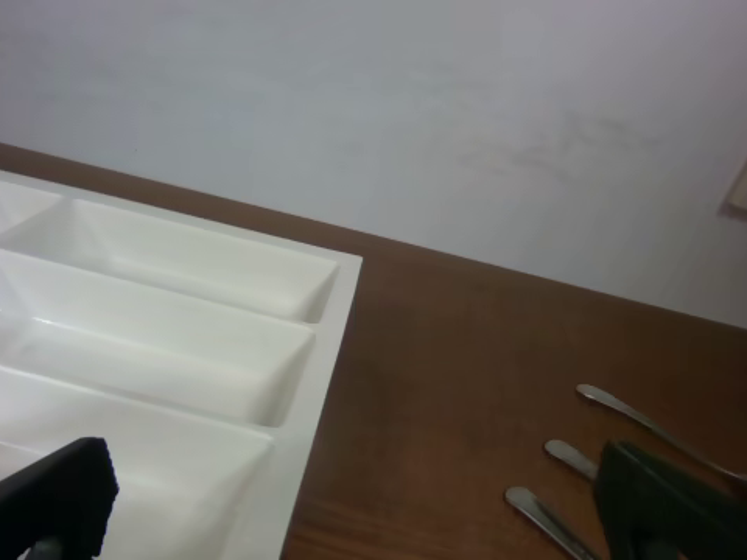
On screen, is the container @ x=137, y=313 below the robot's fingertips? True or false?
False

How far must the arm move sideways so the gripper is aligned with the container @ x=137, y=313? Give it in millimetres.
150 millimeters to the left

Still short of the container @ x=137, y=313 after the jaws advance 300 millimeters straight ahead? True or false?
False

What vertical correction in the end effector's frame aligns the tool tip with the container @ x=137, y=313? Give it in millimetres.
99 millimeters down

